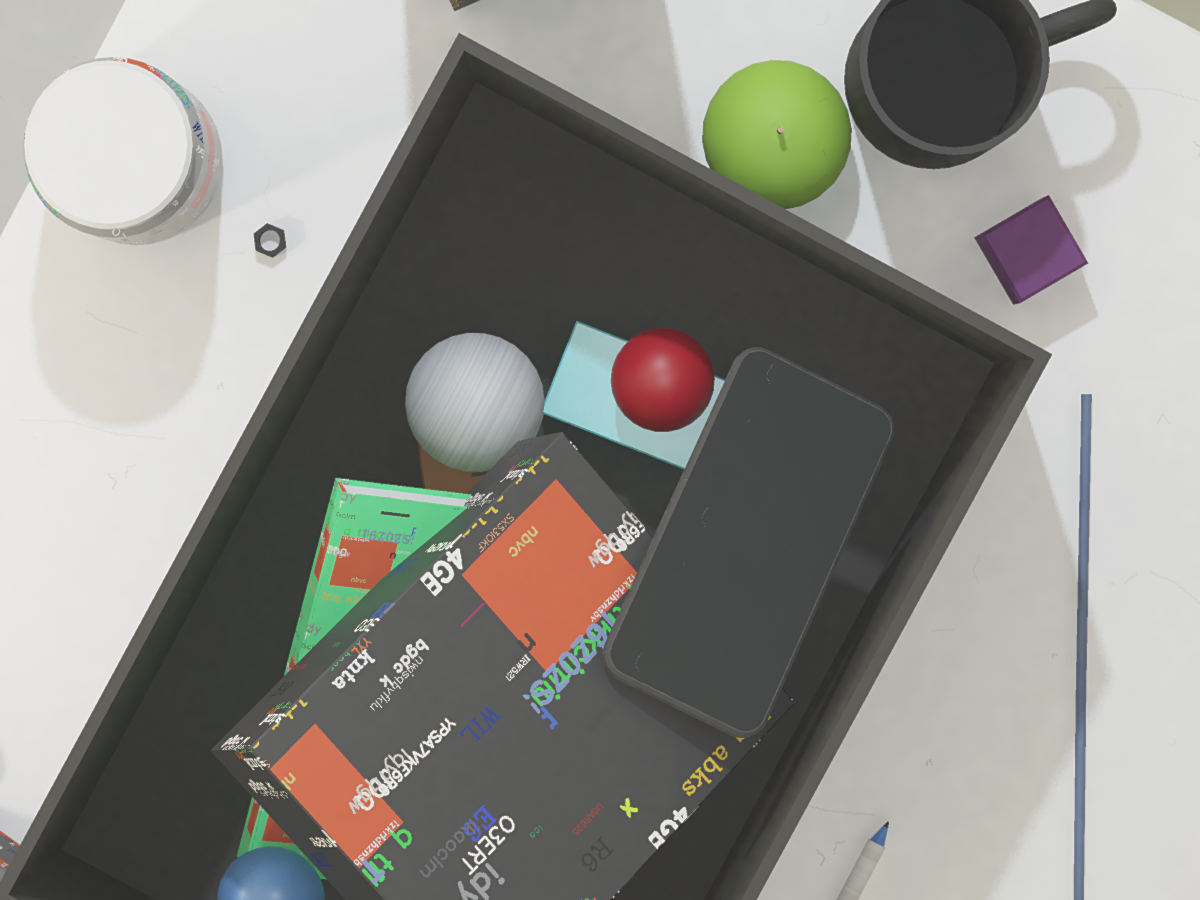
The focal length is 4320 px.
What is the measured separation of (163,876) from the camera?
1833 millimetres

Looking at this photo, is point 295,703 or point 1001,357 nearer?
point 295,703

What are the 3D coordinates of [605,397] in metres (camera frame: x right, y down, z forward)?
(0.002, -0.022, 1.799)

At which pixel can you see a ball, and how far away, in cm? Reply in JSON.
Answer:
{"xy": [662, 380], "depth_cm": 175.6}

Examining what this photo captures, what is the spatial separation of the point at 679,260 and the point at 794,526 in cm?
17.6

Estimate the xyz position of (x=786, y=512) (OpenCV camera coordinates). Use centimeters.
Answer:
(7.3, 2.5, 170.0)

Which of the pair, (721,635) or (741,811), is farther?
(741,811)

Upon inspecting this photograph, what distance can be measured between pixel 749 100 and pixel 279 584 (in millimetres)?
287

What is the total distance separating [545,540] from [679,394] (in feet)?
0.37

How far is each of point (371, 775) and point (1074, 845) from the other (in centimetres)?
35.0

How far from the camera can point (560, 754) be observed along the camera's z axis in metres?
1.67

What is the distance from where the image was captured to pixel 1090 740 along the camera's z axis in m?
1.84

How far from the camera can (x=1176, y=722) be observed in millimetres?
1836

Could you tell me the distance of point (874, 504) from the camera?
6.009 feet

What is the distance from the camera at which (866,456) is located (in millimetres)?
1711

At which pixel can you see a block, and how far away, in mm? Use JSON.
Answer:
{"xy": [1031, 250], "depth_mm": 1800}

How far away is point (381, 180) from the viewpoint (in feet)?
5.46

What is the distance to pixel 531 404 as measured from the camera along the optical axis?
5.732 feet
